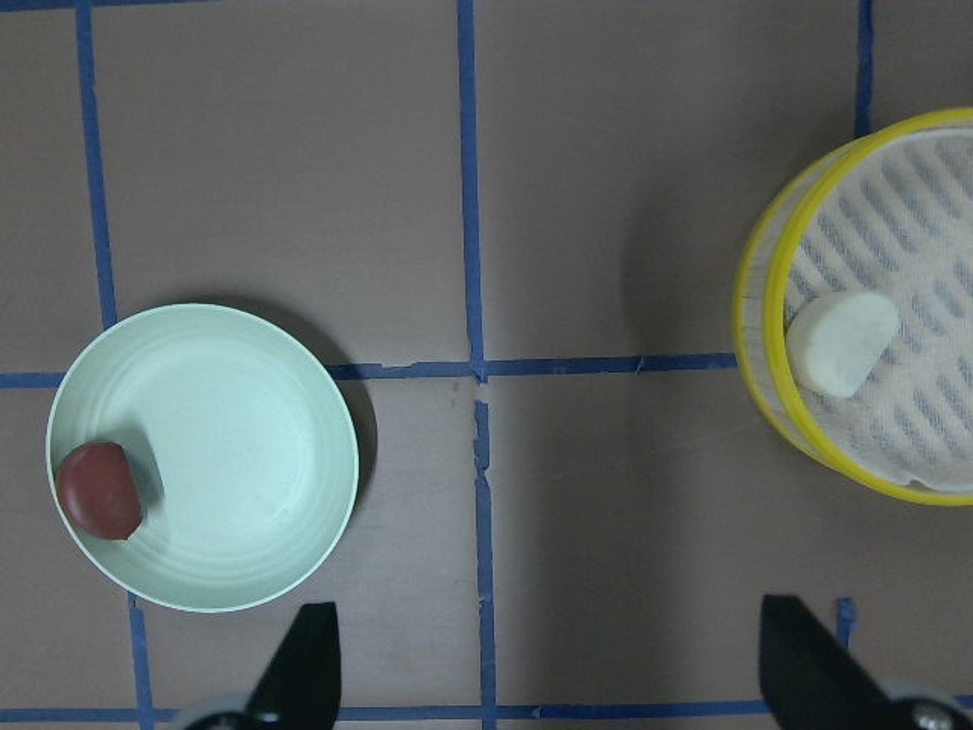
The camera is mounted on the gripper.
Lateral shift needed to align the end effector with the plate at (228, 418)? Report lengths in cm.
18.8 centimeters left

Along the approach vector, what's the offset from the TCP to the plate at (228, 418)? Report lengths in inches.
12.0 inches

